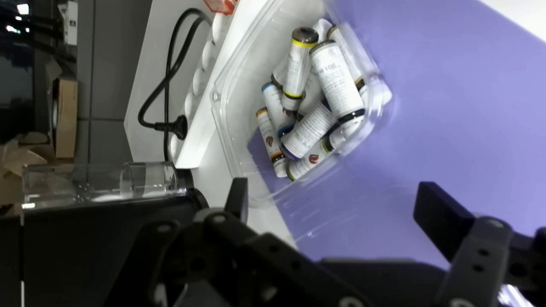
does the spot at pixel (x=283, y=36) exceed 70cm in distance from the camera no
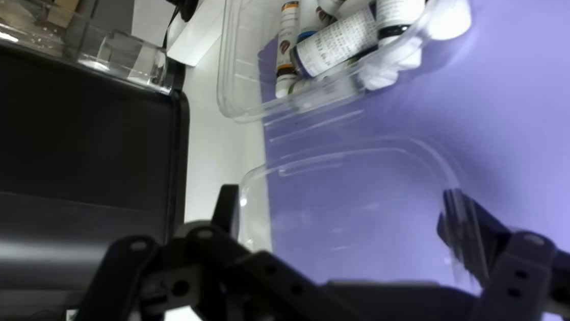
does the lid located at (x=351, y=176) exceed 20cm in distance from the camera yes
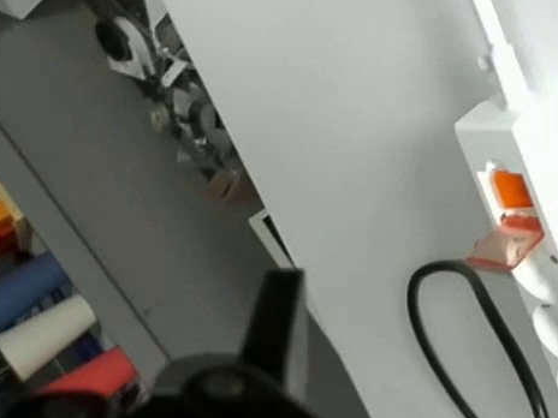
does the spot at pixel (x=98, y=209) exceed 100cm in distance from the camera yes
